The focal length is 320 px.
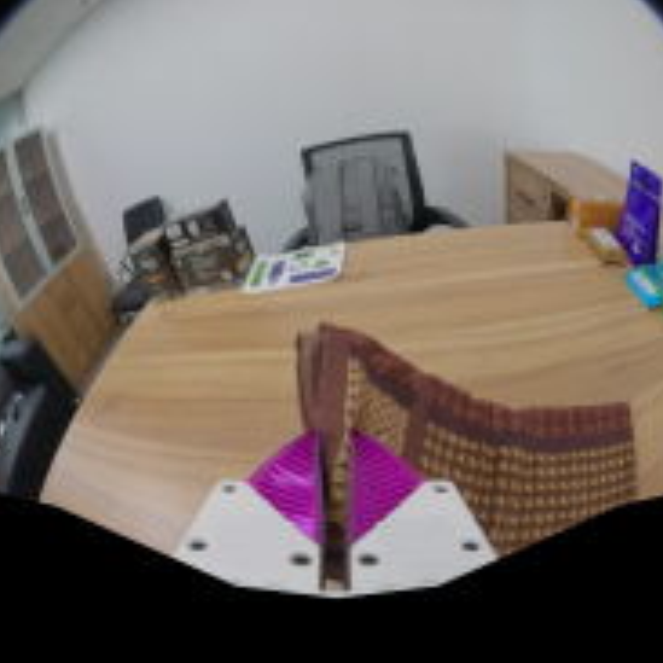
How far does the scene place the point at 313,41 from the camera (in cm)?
100.2

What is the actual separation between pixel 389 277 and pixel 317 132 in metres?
1.227

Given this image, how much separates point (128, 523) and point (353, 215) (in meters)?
0.961

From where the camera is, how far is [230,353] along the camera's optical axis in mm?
461

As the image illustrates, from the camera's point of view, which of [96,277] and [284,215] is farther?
[96,277]

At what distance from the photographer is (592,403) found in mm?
251

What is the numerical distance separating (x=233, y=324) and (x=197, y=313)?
0.109 metres

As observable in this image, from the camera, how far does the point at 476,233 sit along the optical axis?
1.852 ft

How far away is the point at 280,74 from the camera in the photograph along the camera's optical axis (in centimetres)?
113.1

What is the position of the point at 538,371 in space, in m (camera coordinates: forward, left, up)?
(0.308, -0.238, -0.050)

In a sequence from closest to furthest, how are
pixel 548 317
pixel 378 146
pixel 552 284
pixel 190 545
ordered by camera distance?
pixel 190 545 < pixel 548 317 < pixel 552 284 < pixel 378 146

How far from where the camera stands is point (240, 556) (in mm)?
66

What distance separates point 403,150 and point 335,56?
0.692 meters

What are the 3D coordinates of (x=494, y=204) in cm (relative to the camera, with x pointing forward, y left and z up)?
(149.4, -90.9, 69.3)

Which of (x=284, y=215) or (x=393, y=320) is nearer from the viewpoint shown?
(x=393, y=320)

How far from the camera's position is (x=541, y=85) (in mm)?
962

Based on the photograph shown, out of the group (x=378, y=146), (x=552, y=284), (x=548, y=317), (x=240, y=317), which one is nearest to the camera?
(x=548, y=317)

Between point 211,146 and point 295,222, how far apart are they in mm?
649

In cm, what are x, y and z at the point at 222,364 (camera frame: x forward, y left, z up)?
(44.7, 16.0, -4.9)

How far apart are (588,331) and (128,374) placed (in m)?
0.727

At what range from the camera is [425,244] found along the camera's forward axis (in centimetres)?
56.8

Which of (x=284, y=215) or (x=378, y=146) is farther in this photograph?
(x=284, y=215)

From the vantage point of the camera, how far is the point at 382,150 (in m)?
0.986
